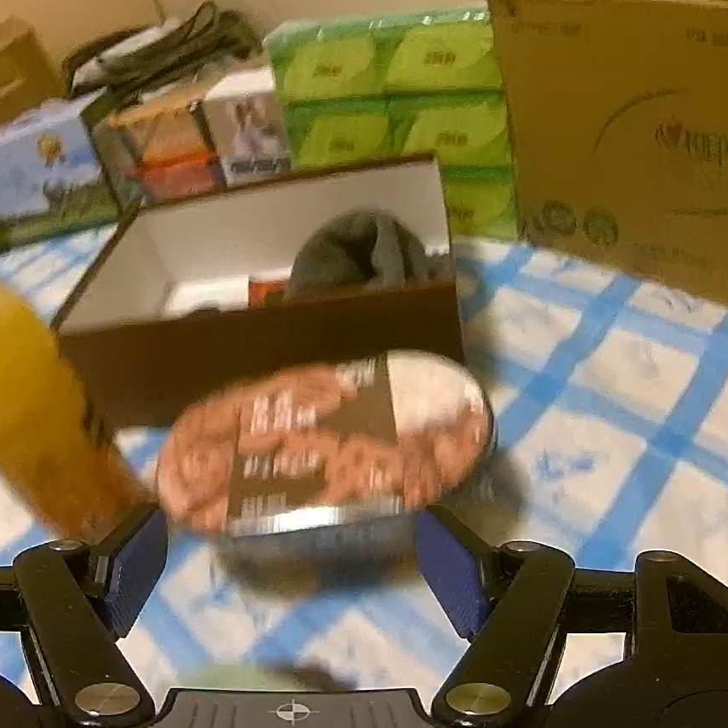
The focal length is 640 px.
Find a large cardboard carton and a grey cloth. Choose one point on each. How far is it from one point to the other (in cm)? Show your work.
Large cardboard carton: pixel (718, 22), depth ≈ 32.9 cm
Grey cloth: pixel (361, 247), depth ≈ 56.7 cm
Difference across the image ≈ 28.1 cm
Depth difference = 56.7 - 32.9 = 23.8 cm
Total distance = √(difference across the image² + depth difference²) = √(28.1² + 23.8²) = 36.8 cm
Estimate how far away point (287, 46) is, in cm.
64.1
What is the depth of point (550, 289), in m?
0.56
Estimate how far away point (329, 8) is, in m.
1.31
